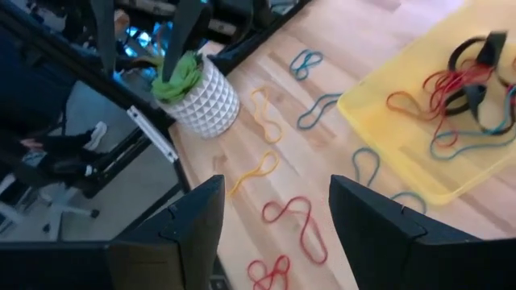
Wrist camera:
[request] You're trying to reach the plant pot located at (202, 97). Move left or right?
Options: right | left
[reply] left
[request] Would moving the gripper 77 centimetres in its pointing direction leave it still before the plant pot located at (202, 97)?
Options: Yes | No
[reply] No
